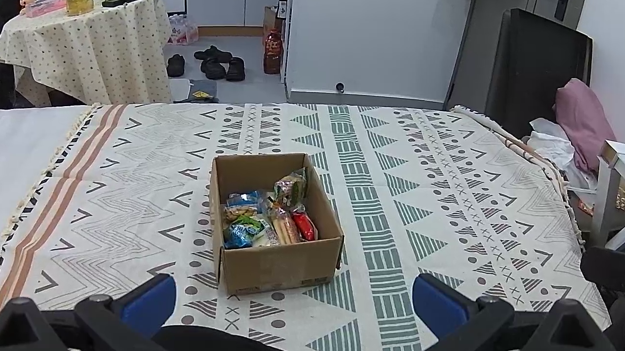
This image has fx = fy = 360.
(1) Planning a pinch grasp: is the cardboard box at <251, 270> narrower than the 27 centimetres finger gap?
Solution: yes
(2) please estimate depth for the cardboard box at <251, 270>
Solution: 43.7 centimetres
